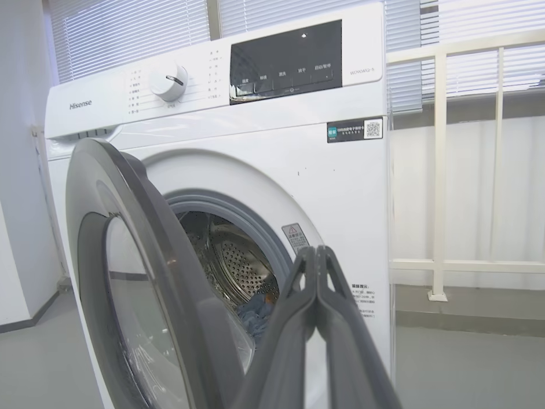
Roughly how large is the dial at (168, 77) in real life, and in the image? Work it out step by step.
Actual size ≈ 5.5 cm
Edge pixels: (168, 63), (168, 101)
Apparent size = 101 − 63 = 38 px
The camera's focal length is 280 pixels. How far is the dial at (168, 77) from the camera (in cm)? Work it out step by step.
Depth = focal length × actual size ÷ apparent size = 280 × 5.5 ÷ 38 = 40.5 cm
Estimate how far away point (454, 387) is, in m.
0.776
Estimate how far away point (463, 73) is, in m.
1.031
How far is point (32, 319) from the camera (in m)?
1.276
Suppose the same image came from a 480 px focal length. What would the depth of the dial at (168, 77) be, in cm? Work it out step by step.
Depth = focal length × actual size ÷ apparent size = 480 × 5.5 ÷ 38 = 69.5 cm
